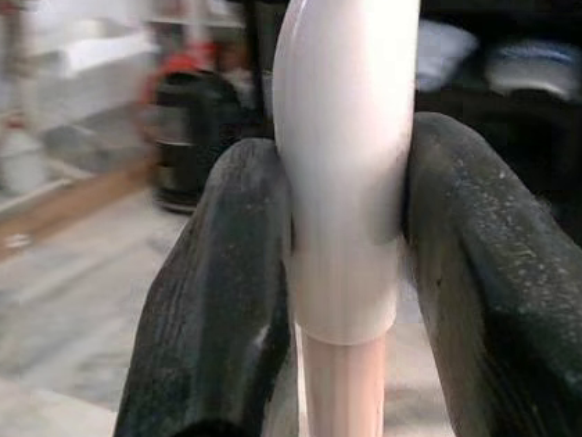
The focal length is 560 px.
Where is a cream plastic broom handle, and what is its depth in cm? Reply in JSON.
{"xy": [348, 36], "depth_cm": 7.6}
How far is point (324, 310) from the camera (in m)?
0.101
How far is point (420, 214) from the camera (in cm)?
7.5
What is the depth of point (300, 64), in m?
0.080
